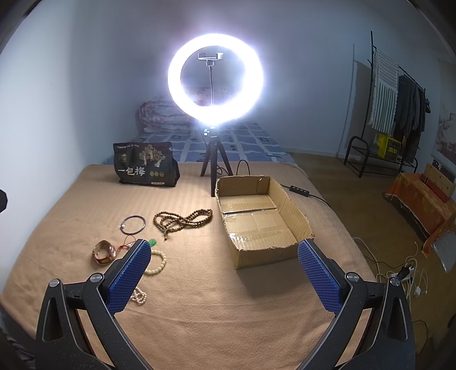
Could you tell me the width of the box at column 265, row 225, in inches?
I'd say 7.1 inches.
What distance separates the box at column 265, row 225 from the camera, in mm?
It's 413 millimeters away.
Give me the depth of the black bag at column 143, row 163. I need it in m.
Estimated at 0.532 meters.
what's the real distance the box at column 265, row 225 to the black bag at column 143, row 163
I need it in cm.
I get 42.3 centimeters.
